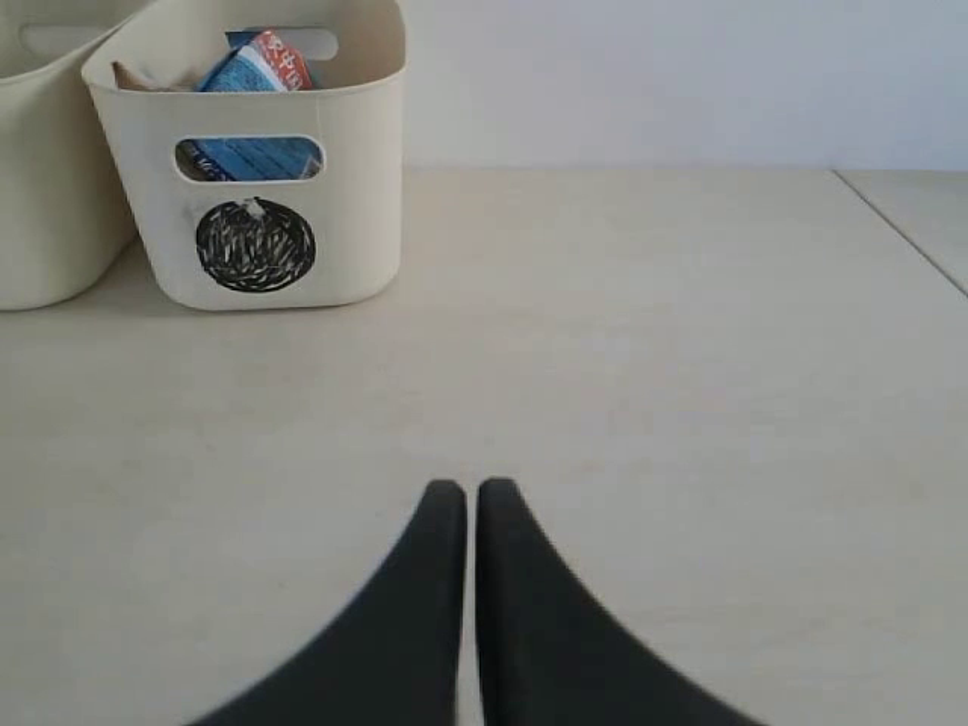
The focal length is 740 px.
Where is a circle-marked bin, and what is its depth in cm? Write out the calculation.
Position in the image: (338, 218)
Edge pixels: (114, 155), (401, 155)
Apparent span = 401 − 114 = 287 px
Real span ≈ 15.7 cm
Distance from the camera = focal length × real span / apparent span = 740 × 15.7 / 287 = 40.5 cm
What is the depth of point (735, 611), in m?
0.303
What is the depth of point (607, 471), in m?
0.365
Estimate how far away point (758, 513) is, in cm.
34.6
